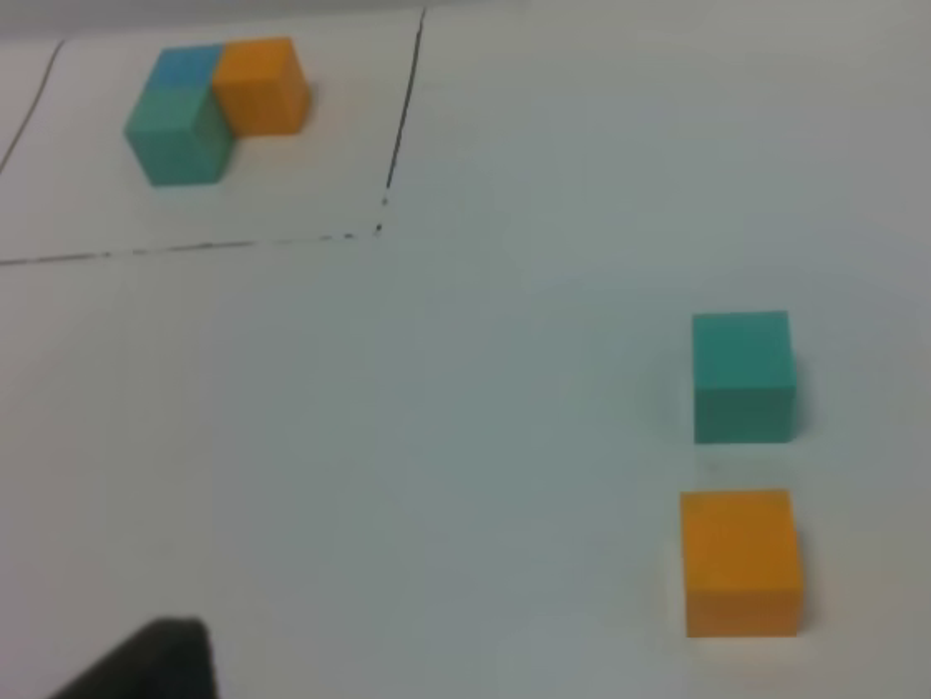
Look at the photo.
Question: If the image were rotated by two quarter turns, would the orange cube at (x=739, y=535) sit on the left or right?
Answer: Left

Question: Before grasping, the arm should get the orange cube at (x=739, y=535) into the image centre. Should the camera yaw left or right?
Answer: Right

Question: Which half of the picture would contain the teal cube at (x=742, y=349), right or left, after a flip that keeps the top and bottom edges where they are?
Answer: Left

